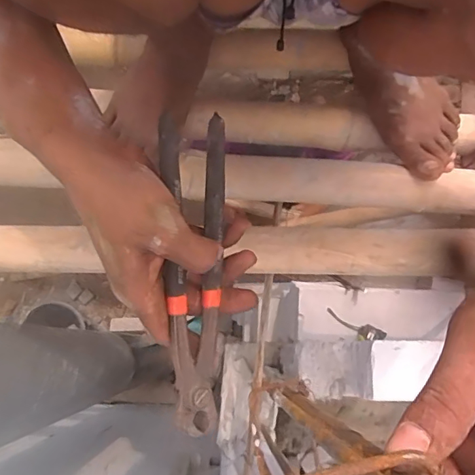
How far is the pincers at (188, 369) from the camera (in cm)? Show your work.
Endpoints: (208, 123), (208, 433)
True span ≈ 21.7 cm
Apparent span = 433 − 123 = 310 px
Focal length ≈ 480 px
Depth = focal length × true span ÷ apparent span = 480 × 21.7 ÷ 310 = 33.6 cm
